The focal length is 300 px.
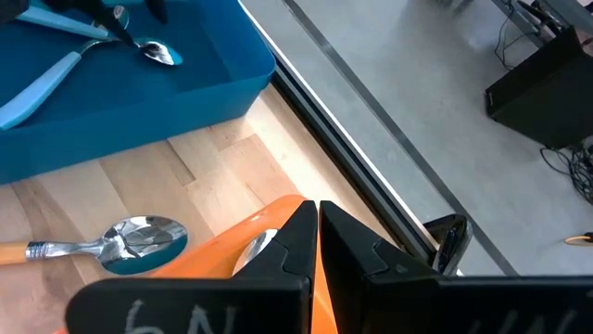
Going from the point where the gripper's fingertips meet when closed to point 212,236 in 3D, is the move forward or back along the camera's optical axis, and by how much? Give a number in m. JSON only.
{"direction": "forward", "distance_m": 0.132}

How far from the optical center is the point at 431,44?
211.4 centimetres

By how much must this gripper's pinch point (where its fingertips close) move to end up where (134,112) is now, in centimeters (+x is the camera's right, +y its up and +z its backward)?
(-11.9, 5.2, -9.4)

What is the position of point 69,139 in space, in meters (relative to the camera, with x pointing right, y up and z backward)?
(-0.150, 0.015, -0.199)

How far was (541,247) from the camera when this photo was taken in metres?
1.58

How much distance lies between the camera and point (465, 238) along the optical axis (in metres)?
0.27

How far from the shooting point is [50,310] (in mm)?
188

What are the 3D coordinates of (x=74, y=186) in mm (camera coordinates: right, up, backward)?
(-165, -17, -224)

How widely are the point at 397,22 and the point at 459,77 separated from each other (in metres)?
0.57

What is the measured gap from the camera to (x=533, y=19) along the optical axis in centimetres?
216.9

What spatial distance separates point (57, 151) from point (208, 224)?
116mm

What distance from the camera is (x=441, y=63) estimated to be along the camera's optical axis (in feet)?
6.71

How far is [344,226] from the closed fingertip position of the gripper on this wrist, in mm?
26

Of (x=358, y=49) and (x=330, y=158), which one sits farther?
(x=358, y=49)

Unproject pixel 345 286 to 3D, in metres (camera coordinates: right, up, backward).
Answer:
(0.013, -0.031, -0.076)

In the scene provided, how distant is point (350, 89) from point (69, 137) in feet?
5.08

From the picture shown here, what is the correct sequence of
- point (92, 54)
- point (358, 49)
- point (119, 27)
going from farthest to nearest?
point (358, 49)
point (92, 54)
point (119, 27)

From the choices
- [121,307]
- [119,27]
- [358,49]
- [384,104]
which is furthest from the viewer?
[358,49]

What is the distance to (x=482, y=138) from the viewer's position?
182.2cm

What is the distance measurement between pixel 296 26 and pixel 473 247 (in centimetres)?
147.9

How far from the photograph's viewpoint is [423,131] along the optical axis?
1.68 metres

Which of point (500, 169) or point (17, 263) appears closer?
point (17, 263)

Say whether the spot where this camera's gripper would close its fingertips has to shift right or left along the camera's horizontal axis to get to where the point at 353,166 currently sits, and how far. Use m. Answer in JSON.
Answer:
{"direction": "right", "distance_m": 0.048}

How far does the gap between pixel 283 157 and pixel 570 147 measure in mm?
2659

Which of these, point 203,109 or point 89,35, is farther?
point 89,35

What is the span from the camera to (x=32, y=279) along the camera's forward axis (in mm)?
192

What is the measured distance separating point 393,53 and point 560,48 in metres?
0.85
